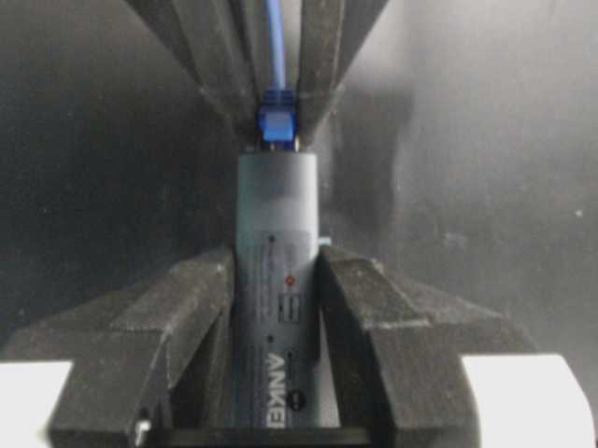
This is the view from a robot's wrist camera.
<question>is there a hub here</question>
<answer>Yep.</answer>
